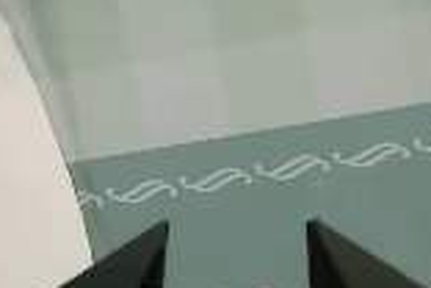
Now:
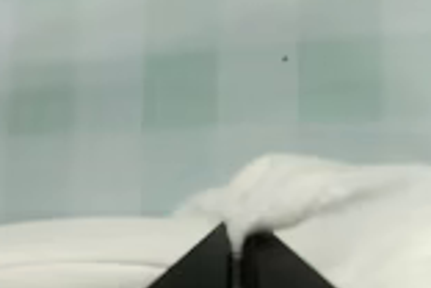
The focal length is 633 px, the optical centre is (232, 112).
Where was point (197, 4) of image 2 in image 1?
out of view
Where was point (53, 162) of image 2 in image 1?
out of view
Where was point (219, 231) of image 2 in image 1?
on the gripper
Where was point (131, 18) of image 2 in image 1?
out of view
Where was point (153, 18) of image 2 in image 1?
out of view
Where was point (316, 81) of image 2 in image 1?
out of view
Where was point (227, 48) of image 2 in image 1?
out of view
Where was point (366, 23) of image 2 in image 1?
out of view
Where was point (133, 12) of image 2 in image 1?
out of view
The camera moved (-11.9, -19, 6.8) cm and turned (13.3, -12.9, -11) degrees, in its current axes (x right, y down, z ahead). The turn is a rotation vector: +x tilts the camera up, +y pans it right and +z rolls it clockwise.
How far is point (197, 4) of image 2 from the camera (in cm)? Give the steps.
Match in image 1: out of view, so can't triangulate
Depth by eye ≈ 32.6 cm
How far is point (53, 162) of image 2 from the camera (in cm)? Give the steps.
Match in image 1: out of view, so can't triangulate
Depth by eye ≈ 33.4 cm
